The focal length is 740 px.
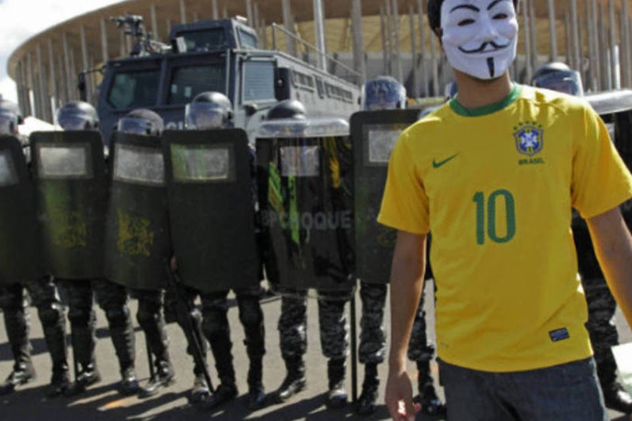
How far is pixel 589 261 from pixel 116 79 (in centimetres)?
841

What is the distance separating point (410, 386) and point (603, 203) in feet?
2.33

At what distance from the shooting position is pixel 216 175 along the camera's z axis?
14.0 ft

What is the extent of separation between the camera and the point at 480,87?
195 centimetres

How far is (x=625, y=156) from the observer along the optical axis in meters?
3.66

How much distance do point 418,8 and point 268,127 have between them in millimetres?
34735

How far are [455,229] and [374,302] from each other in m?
2.36

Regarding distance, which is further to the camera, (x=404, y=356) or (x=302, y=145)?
(x=302, y=145)

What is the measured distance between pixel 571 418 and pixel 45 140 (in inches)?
151

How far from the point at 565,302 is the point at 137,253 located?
313 centimetres

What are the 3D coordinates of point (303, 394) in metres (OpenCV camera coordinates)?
(-0.08, 1.14, 4.62)

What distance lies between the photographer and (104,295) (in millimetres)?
4836

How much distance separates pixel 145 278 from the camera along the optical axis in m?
4.51

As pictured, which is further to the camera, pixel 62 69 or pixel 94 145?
pixel 62 69

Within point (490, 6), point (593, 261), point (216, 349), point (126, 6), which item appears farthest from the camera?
point (126, 6)

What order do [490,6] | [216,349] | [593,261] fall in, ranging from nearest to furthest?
1. [490,6]
2. [593,261]
3. [216,349]

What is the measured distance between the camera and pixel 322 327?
14.4 ft

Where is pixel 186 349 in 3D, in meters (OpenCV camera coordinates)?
(-0.99, 1.06, 5.67)

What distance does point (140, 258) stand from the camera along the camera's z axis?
4.48 m

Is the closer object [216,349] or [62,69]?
[216,349]

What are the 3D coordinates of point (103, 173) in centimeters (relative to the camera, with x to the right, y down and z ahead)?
(-134, -23, 467)

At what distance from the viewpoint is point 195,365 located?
4762mm

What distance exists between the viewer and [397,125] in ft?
12.8
